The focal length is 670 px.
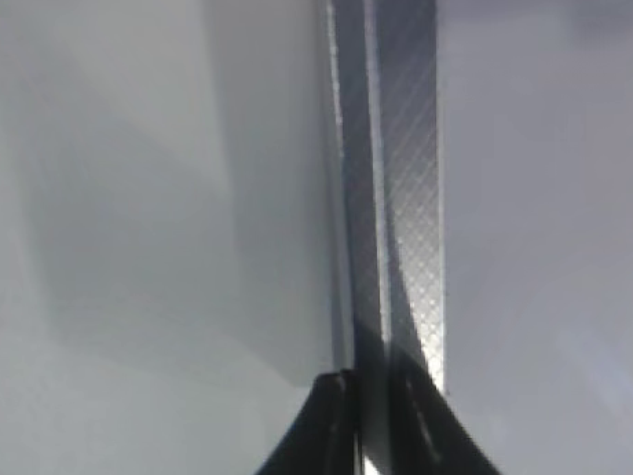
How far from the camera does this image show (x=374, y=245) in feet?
0.365

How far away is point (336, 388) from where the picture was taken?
108mm

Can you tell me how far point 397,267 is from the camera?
0.113 metres

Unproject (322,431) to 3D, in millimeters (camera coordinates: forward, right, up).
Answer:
(94, 1, -27)

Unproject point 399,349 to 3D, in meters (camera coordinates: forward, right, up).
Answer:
(0.119, 0.015, -0.020)

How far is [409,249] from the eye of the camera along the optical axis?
0.369 ft

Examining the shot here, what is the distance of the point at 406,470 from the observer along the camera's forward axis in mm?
90

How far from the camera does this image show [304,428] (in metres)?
0.095

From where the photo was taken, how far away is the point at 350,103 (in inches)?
4.03

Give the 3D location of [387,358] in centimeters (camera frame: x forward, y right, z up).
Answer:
(11.9, 1.3, -2.1)

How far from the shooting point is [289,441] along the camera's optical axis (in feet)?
0.303

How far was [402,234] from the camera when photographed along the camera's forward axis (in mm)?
111
